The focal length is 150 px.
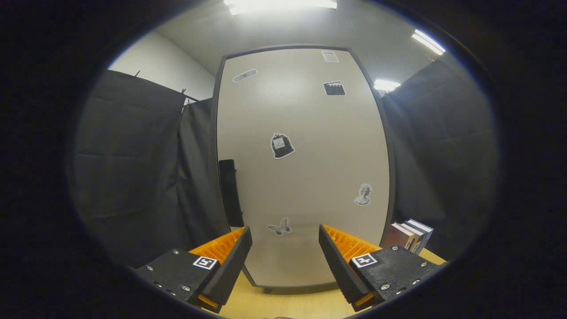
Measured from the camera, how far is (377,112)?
0.238 meters

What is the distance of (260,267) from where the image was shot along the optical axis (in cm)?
25.5

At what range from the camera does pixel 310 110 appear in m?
0.252

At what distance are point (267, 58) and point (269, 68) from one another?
0.165ft

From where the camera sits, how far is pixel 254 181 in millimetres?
258

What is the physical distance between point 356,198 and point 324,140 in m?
0.138

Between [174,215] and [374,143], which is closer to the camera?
[374,143]

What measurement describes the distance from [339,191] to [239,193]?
0.185 meters

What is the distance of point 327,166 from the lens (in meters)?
0.250

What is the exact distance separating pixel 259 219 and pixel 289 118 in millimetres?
226

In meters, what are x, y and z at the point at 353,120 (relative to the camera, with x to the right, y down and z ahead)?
(0.126, -0.097, 0.244)

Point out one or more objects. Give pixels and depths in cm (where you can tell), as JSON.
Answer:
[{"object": "light wooden tabletop", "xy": [288, 304]}, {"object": "closed cabinet door", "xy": [305, 132], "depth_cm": 25.3}]

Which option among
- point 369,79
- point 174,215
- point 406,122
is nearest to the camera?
point 369,79

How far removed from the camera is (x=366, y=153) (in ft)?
0.796

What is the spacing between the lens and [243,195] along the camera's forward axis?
0.847ft

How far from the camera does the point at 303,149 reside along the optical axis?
253 mm

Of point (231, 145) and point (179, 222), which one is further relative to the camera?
point (179, 222)

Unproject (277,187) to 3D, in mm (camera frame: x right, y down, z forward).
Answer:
(-18, 46, 256)
